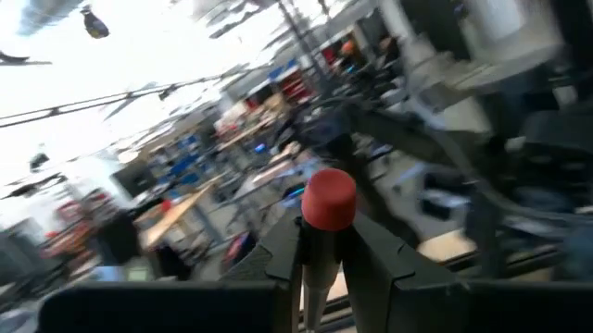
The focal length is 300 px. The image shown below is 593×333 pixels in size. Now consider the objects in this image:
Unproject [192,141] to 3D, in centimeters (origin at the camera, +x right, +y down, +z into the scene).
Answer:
(-163.0, -42.9, 460.4)

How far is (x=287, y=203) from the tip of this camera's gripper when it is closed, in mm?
2380

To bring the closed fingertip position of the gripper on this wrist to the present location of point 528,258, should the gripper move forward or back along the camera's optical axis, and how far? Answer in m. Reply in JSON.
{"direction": "forward", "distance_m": 0.410}

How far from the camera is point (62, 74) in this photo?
11.235 ft

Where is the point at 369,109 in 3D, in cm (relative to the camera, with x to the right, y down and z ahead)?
(10.1, -8.5, 42.9)

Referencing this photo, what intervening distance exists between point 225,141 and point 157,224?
1702 millimetres

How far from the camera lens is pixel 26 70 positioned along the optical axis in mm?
3119

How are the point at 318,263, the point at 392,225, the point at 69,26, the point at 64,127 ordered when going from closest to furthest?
1. the point at 318,263
2. the point at 392,225
3. the point at 69,26
4. the point at 64,127

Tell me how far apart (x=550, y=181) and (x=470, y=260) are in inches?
15.79

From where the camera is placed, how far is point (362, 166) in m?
0.524

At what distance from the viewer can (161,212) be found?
3.756 m

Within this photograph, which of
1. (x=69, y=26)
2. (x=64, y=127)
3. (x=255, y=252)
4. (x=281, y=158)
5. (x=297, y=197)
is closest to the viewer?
(x=255, y=252)

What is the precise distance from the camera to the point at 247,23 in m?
4.485

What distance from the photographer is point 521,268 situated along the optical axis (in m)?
0.518

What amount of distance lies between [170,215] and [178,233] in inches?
33.84

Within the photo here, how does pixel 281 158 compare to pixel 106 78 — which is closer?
pixel 281 158

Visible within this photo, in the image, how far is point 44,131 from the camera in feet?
12.044

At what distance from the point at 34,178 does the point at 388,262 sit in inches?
188.71

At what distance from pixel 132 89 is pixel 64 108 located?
873mm

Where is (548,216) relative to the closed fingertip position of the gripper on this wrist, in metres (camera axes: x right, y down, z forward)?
(0.191, 0.020, 0.129)

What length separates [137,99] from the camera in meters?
4.333

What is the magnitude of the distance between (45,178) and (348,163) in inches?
177.97

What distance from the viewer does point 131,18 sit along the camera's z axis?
353.4 cm

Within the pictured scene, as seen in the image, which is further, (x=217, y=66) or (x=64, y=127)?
(x=217, y=66)

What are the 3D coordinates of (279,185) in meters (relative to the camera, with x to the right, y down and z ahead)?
(-0.182, 0.157, 2.873)

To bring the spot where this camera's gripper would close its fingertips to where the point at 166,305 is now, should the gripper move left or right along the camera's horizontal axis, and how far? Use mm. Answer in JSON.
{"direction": "left", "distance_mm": 25}

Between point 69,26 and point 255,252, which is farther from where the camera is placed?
point 69,26
